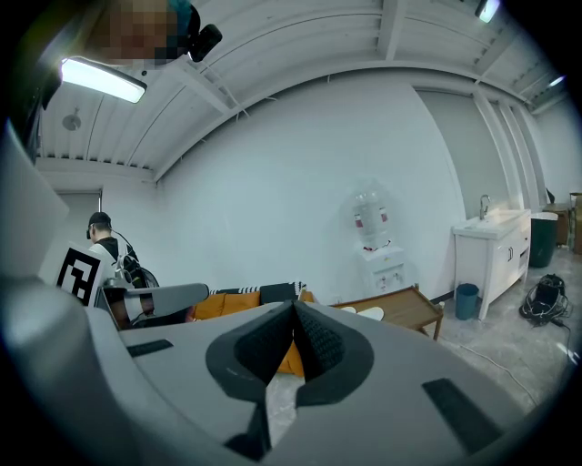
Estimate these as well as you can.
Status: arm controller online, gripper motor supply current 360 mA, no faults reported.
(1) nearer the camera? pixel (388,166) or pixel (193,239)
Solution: pixel (388,166)
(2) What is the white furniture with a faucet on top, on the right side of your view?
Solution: A sink cabinet.
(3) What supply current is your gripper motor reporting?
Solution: My gripper motor is reporting a supply current of 360 mA.
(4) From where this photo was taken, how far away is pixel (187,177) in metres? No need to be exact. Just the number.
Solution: 1.7
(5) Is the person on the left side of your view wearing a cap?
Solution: Yes, a dark cap.
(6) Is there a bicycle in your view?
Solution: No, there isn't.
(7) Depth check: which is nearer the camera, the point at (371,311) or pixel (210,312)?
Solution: point at (371,311)
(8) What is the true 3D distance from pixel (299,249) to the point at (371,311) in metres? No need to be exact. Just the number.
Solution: 0.9
